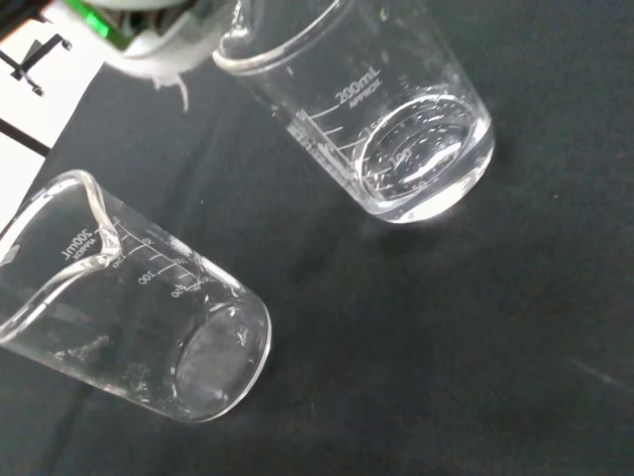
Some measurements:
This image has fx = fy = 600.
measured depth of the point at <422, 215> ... 24.0 cm.
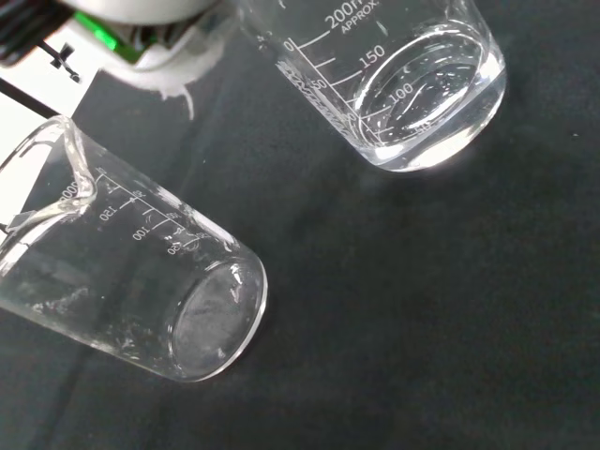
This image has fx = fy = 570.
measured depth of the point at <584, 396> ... 14.1 cm.
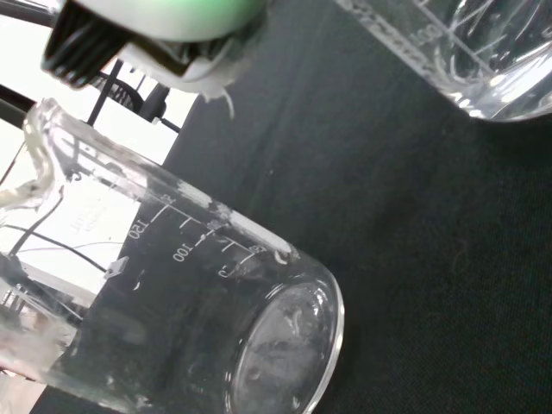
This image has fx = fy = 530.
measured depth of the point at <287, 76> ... 32.2 cm.
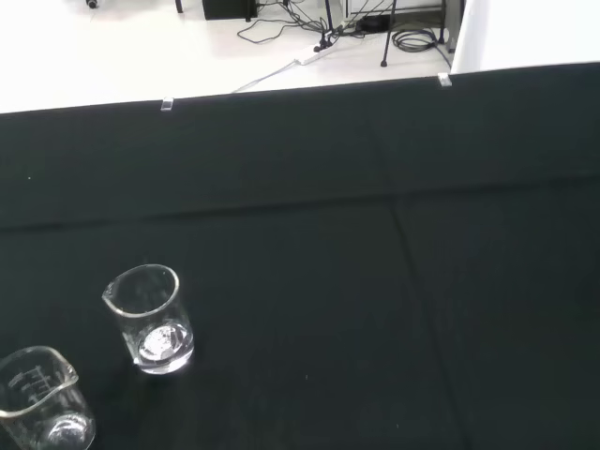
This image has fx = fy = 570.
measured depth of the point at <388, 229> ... 74.0 cm.
